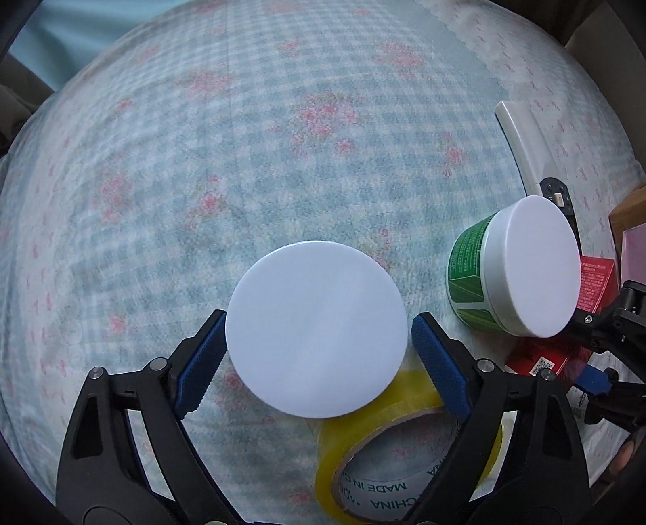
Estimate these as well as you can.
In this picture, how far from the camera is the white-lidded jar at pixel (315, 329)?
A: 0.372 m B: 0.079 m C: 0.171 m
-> B: 0.079 m
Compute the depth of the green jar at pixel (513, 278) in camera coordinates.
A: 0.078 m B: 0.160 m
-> A: 0.078 m
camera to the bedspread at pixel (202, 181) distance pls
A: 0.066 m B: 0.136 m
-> B: 0.136 m
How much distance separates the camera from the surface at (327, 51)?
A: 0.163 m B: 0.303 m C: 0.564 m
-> A: 0.163 m
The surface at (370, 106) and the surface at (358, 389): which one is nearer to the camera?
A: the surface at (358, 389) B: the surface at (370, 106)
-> A: the surface at (358, 389)
